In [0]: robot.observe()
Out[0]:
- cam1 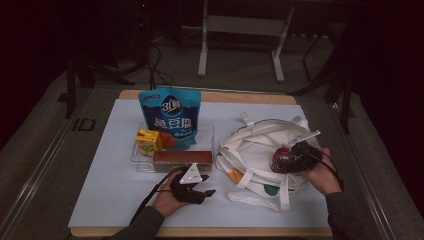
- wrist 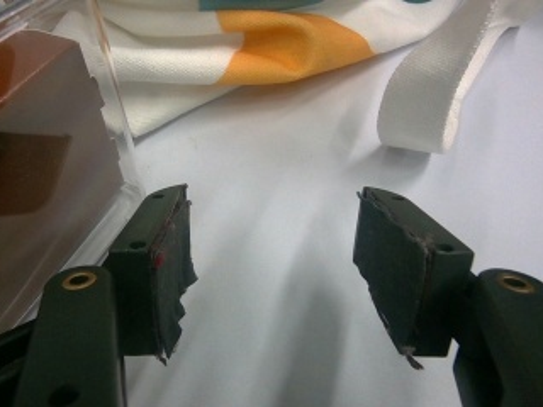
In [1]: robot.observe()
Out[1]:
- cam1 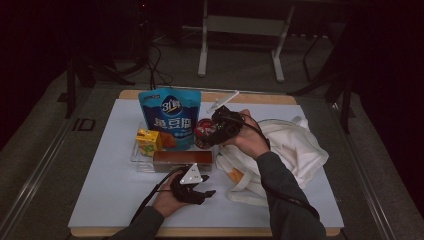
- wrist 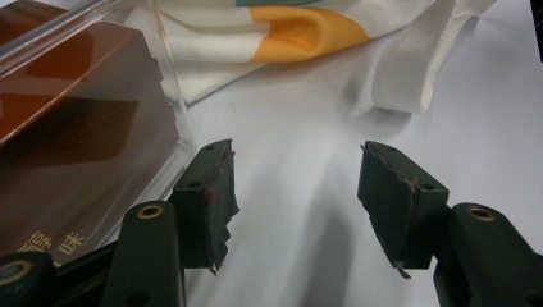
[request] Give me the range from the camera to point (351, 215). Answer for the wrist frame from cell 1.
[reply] approx. 0.120 m
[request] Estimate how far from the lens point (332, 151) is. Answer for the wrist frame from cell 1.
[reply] approx. 0.138 m
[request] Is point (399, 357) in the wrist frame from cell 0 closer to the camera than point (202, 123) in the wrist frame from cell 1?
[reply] yes
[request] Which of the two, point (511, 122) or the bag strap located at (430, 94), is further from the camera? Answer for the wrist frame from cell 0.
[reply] point (511, 122)
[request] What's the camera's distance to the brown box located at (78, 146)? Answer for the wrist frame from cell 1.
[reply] approx. 0.078 m
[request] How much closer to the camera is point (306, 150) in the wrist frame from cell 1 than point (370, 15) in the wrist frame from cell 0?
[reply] 0.042 m
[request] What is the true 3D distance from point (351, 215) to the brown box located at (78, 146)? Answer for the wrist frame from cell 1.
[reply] approx. 0.102 m
